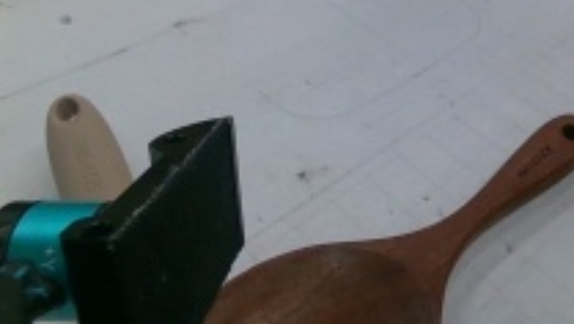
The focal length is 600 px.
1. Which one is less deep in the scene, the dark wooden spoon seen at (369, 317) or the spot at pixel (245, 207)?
the dark wooden spoon seen at (369, 317)
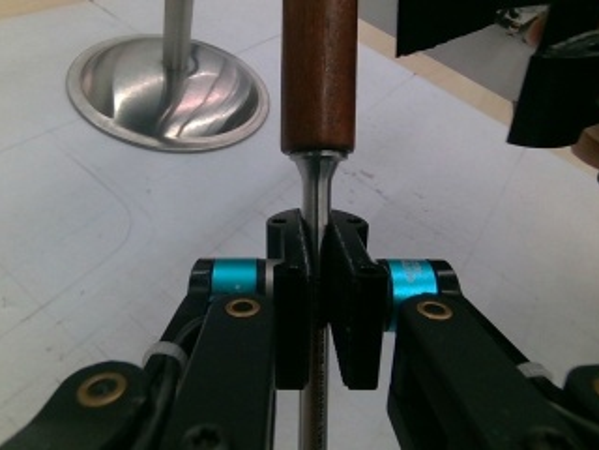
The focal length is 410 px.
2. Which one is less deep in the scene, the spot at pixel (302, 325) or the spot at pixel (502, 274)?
the spot at pixel (302, 325)
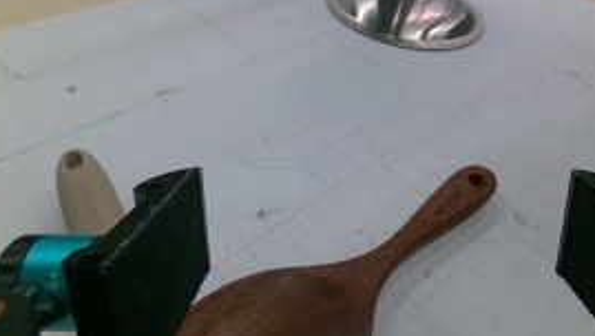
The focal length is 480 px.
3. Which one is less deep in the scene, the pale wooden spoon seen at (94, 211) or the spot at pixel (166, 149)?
the pale wooden spoon seen at (94, 211)
